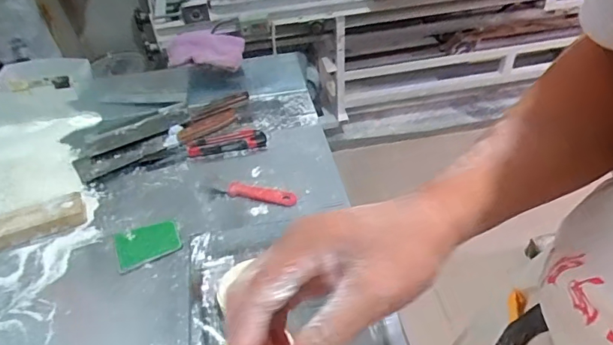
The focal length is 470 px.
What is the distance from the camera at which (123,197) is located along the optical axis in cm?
81.3

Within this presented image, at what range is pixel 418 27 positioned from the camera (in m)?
2.469

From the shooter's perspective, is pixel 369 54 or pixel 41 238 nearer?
pixel 41 238

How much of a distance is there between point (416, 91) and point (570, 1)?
2.573 ft

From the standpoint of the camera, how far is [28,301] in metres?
0.674

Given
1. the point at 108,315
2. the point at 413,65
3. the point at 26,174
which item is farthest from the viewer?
the point at 413,65

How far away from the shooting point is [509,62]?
2.452 m

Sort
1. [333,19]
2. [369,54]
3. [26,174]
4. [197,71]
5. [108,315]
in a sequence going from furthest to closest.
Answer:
[369,54], [333,19], [197,71], [26,174], [108,315]

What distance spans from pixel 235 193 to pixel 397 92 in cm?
171.1

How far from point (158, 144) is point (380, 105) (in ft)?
5.397

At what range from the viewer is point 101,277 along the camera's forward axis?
0.697m

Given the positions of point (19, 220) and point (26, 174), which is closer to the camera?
point (19, 220)

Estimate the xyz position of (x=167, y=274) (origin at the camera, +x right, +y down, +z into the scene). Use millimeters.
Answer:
(-205, 152, 704)

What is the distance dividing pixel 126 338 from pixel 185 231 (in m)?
0.184

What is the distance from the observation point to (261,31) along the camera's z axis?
1777mm

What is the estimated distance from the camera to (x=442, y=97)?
249.5 centimetres

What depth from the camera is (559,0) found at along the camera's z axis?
7.017ft

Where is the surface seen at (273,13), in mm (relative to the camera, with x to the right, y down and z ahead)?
(-125, -593, 1774)

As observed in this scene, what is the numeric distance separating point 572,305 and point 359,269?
15.1cm

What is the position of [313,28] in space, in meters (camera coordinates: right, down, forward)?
(0.028, -0.562, 1.847)

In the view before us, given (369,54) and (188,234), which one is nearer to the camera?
(188,234)

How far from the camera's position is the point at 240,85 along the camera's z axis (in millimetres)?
1019

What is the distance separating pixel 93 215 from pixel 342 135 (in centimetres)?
164.4
